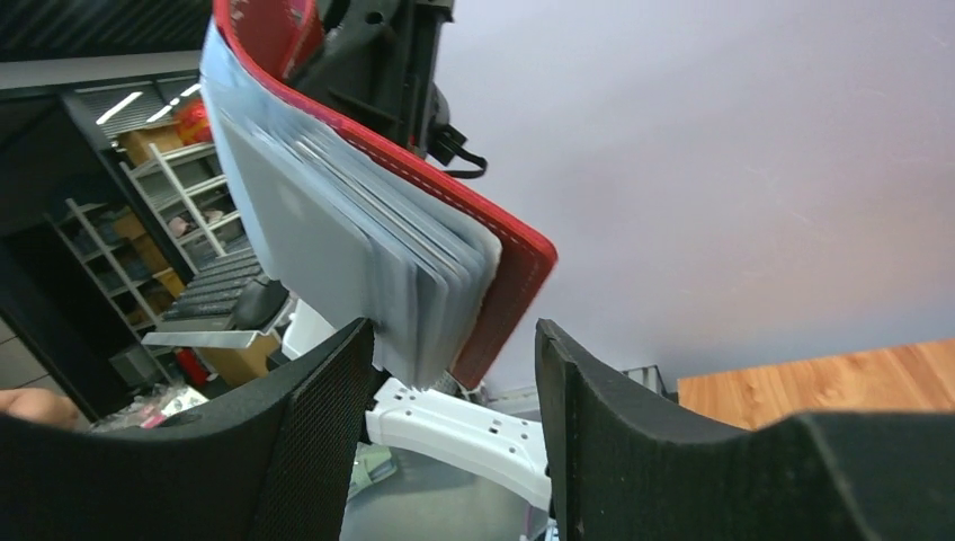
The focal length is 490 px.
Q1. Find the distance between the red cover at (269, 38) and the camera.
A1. Approx. 16.5 cm

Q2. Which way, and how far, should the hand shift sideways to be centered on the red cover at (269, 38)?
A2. Left by 6.4 cm

